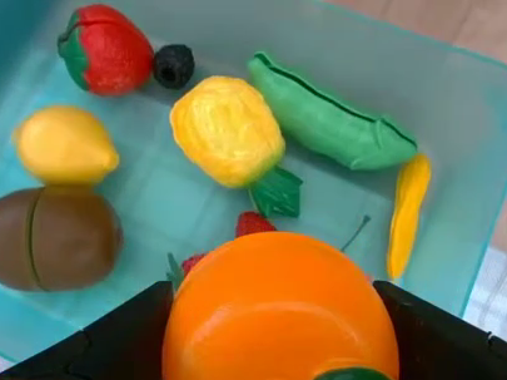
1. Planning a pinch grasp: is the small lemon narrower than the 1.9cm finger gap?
No
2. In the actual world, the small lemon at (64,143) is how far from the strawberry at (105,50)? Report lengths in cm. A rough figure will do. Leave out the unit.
5
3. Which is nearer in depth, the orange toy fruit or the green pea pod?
orange toy fruit
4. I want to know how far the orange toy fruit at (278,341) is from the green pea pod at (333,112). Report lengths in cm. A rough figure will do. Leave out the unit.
16
